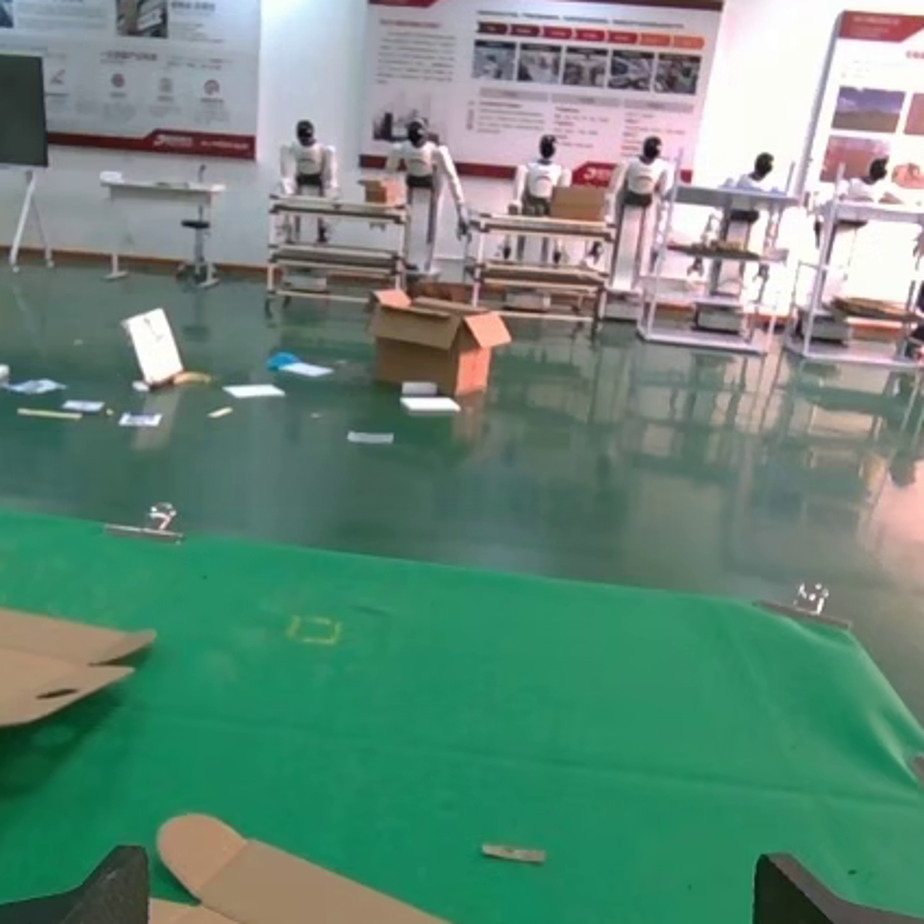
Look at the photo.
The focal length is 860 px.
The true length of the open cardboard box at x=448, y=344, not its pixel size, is 0.641 m.
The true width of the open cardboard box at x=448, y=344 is 0.404 m.
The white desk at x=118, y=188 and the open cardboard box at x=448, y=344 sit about 3.664 m from each other.
